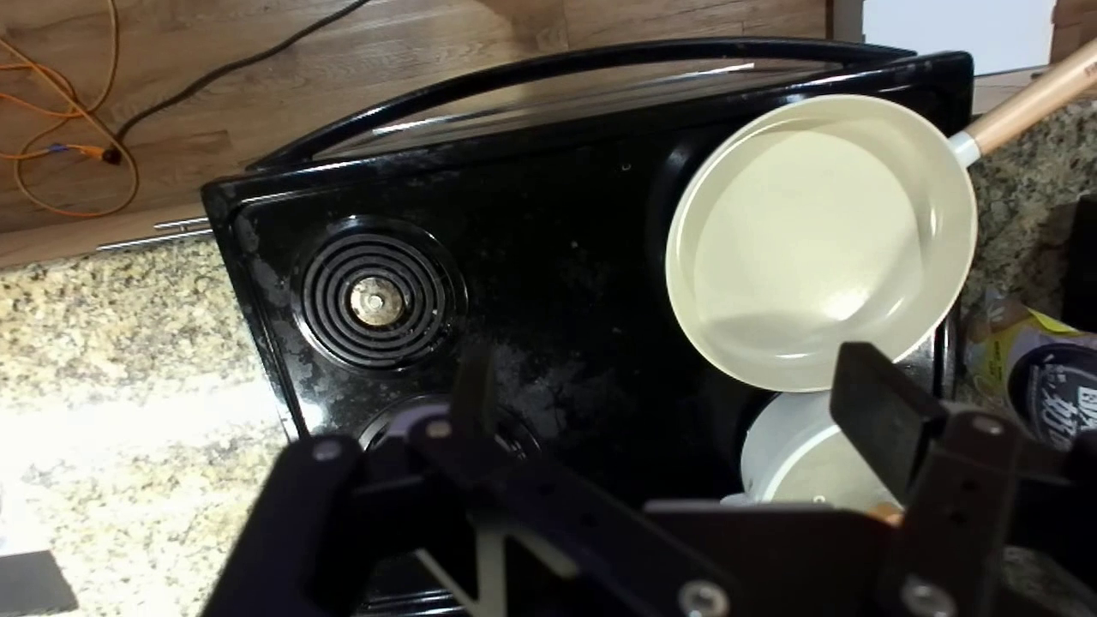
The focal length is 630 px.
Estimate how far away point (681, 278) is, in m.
0.639
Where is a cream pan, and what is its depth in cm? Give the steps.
Location: (813, 248)
Edge pixels: (868, 96), (917, 344)
Size in pixels = sqrt((917 - 868)^2 + (344 - 96)^2) = 253 px
True size ≈ 25.7 cm
Depth = focal length * true size / size in pixels = 630 * 25.7 / 253 = 64.0 cm
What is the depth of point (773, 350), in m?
0.672
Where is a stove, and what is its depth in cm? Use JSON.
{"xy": [584, 283], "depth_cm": 68.2}
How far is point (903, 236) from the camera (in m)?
0.658
